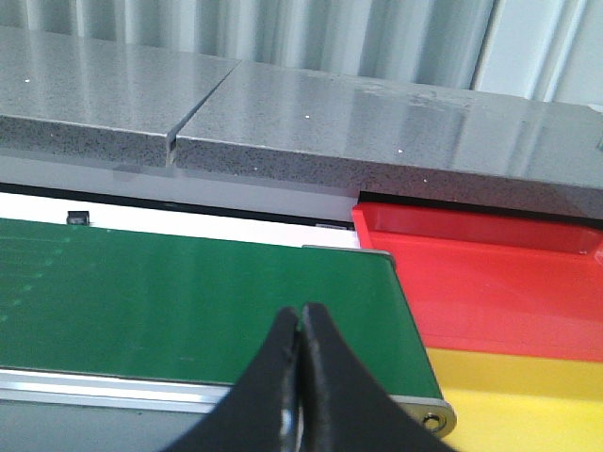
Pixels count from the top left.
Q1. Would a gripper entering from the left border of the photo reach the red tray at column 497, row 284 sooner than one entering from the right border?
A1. no

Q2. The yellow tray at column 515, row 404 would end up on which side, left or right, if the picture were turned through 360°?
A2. right

